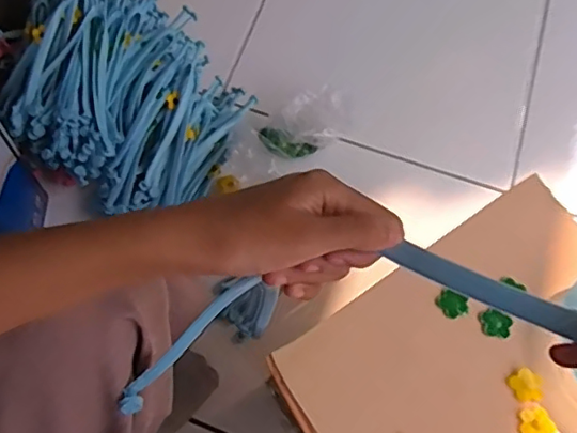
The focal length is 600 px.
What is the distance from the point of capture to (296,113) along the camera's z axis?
759 mm

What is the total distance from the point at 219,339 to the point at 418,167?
0.335 meters

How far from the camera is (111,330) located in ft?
1.051

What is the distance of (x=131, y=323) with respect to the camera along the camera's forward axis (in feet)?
1.069

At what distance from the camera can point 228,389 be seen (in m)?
0.669

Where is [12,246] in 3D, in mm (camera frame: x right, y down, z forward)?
(-135, 15, 278)

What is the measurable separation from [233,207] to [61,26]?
45.9 cm

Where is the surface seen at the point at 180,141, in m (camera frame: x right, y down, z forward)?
(-0.133, -0.090, 0.705)

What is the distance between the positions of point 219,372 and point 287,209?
1.431 feet

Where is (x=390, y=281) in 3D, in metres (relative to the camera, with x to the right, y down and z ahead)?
(0.076, 0.050, 0.498)

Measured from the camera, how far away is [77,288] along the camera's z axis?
0.943ft

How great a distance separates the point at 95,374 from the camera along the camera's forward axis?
325 mm

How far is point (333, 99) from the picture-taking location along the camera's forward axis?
0.781 m

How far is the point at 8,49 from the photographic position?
715 millimetres

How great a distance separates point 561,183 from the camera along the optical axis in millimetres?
799

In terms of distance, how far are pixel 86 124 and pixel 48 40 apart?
0.336 feet

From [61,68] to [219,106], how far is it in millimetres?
212

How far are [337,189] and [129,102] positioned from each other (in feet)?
1.505
